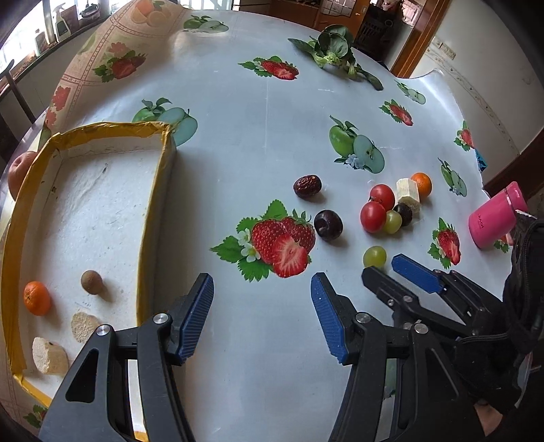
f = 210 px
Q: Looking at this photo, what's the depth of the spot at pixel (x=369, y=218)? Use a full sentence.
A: In camera coordinates, the spot at pixel (x=369, y=218) has a depth of 19.3 centimetres.
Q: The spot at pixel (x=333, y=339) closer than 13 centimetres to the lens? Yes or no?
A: yes
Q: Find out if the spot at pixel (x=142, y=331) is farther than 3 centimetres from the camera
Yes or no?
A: yes
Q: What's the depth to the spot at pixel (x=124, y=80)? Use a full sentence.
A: The spot at pixel (x=124, y=80) has a depth from the camera of 21.5 centimetres.
